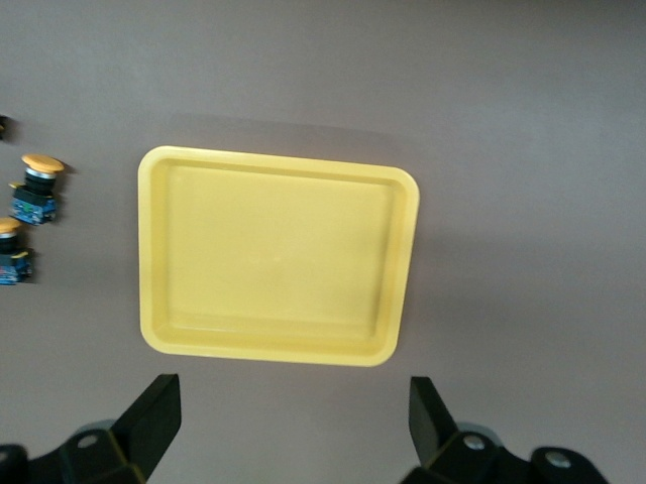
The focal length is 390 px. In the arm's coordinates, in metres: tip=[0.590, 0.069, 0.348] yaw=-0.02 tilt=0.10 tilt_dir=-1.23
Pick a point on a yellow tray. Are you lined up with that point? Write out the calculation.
Yellow tray: at (152, 253)
Spot straight below the gripper: (305, 234)
Gap right in the image ≈ -0.189 m
Gap up in the image ≈ -0.016 m
Image right, in the arm's axes = (cos(yaw), sin(yaw)) = (cos(-0.02), sin(-0.02)) = (1.000, -0.020)
Image up, in the arm's axes = (-sin(yaw), cos(yaw)) = (0.020, 1.000)
Move = gap right · image right + gap up · image up = -0.189 · (1.000, -0.020) + (-0.016) · (0.020, 1.000) = (-0.189, -0.012) m
New position = tip + move = (0.590, 0.069) + (-0.189, -0.012) = (0.401, 0.057) m
Distance to move = √((-0.189)² + (-0.012)²) = 0.189 m
Lined up (within 0.02 m)? 0.189 ≥ 0.02, so no
